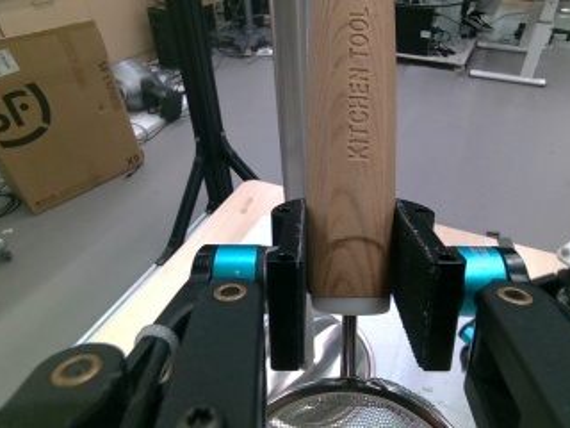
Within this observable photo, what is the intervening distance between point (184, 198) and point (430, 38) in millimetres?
2227

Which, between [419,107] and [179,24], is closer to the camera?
[179,24]

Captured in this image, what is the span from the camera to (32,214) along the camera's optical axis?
65.76 inches

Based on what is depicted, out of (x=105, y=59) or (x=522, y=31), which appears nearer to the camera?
(x=105, y=59)

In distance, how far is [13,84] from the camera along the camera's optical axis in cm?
142.8

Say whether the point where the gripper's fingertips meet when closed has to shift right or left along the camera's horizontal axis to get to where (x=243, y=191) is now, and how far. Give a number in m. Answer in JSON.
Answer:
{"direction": "left", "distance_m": 0.091}

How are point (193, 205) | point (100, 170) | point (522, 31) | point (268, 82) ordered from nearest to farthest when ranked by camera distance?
point (193, 205) → point (100, 170) → point (268, 82) → point (522, 31)

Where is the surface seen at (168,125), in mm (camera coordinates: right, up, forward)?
(-658, 501, 2245)

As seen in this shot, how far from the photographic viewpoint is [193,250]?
593 millimetres

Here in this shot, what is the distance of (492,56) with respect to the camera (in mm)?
2884

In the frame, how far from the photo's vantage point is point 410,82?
2.573 meters

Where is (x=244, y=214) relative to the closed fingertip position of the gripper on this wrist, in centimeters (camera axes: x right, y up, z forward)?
(-8.3, 0.6, 53.8)

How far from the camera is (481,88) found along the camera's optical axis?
8.143 feet

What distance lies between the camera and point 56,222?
1630mm

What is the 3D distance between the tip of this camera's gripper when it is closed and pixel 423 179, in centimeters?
174.0

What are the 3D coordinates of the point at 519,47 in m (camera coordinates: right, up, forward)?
(1.873, 1.333, 2.946)

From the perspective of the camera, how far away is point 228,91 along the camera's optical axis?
2.603 metres

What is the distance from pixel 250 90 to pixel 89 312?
5.922 ft

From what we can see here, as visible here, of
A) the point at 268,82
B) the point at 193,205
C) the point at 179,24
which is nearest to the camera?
the point at 179,24

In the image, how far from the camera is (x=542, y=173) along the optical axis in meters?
1.718

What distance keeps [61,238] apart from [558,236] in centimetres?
192.2

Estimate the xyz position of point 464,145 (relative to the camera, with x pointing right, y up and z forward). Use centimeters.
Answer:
(92.7, 35.5, 193.5)

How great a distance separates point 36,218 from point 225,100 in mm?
1285

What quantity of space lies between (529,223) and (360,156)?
5.541 ft

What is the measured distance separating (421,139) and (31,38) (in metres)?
1.726

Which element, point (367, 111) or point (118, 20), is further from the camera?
point (118, 20)

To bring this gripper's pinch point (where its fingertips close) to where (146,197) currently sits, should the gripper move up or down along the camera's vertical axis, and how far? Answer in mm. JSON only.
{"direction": "up", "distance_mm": 81}
